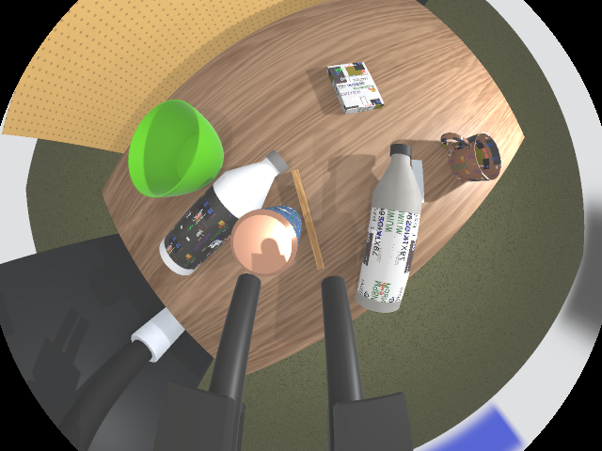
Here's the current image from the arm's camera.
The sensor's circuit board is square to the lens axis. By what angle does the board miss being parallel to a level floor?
7 deg

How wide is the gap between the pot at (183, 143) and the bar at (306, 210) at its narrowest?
0.10m

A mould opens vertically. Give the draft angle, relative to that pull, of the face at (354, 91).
90 deg

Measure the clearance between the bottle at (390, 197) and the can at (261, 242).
0.09m

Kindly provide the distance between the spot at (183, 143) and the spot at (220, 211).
0.16m

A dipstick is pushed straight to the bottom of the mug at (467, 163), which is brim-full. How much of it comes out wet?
0.06m

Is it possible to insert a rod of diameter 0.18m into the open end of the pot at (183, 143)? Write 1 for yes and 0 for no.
0

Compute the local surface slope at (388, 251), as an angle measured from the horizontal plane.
27 deg

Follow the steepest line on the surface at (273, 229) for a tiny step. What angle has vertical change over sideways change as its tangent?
0 deg

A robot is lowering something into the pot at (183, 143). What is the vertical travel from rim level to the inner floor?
0.10m

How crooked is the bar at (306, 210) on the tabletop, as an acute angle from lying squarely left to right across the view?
75 deg

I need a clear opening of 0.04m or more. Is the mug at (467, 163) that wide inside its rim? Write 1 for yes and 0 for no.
1

